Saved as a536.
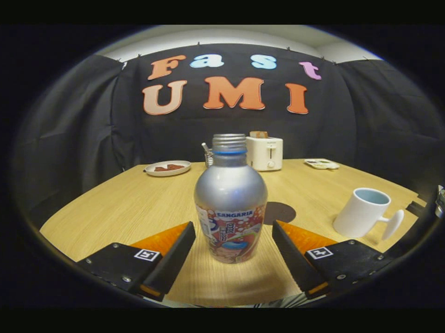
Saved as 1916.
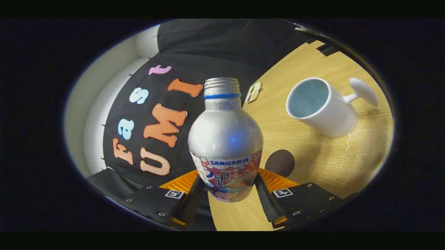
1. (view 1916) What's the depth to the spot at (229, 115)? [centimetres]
7.8
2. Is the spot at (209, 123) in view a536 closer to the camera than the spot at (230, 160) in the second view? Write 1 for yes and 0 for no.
0
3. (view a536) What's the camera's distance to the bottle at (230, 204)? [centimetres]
11.2
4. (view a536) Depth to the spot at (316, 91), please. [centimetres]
64.7
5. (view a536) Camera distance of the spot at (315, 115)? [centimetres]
69.1
